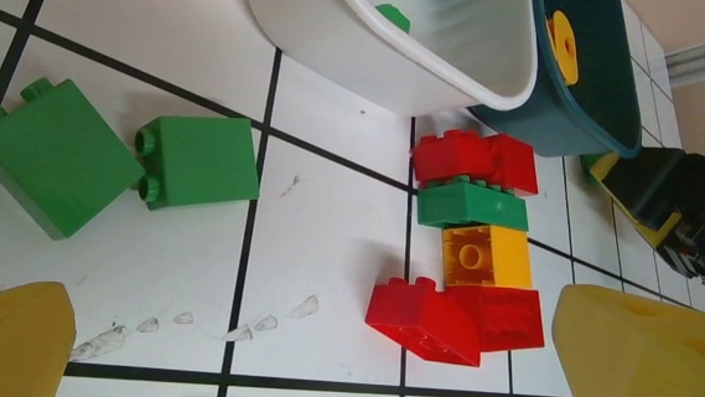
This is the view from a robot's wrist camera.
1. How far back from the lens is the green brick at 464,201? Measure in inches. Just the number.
9.9
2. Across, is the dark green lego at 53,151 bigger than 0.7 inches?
yes
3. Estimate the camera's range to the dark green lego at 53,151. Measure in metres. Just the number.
0.144
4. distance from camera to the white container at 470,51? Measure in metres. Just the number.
0.291
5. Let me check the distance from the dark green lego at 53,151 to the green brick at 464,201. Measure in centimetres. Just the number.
19.2
